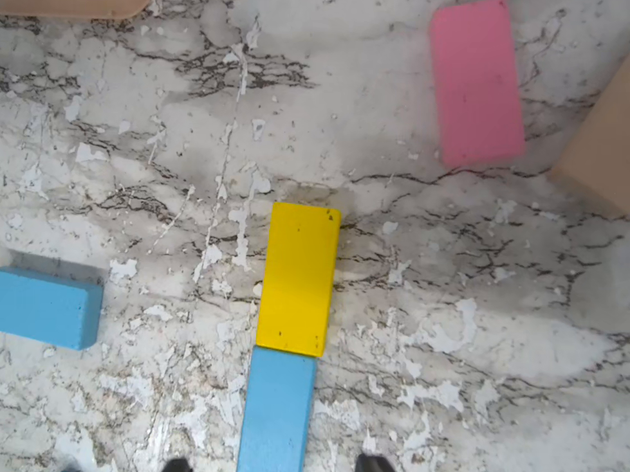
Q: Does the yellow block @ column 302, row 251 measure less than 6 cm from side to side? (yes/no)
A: Yes.
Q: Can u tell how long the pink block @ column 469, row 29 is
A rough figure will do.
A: About 6 cm.
